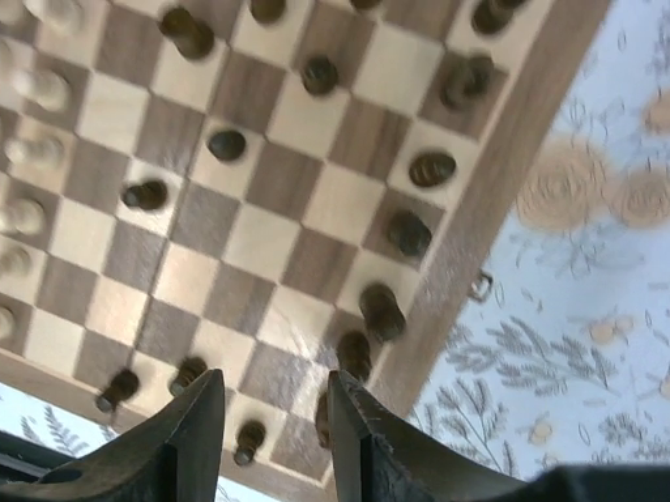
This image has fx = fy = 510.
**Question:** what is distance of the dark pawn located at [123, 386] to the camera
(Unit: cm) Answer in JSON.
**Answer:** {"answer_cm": 26.3}

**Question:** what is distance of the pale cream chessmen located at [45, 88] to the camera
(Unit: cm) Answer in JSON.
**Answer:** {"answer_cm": 22.6}

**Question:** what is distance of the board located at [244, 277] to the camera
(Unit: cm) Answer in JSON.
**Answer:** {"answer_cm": 25.1}

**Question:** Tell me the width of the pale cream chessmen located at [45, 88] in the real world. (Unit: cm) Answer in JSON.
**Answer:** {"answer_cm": 2.5}

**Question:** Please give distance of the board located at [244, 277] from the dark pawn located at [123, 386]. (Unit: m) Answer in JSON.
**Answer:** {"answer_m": 0.084}

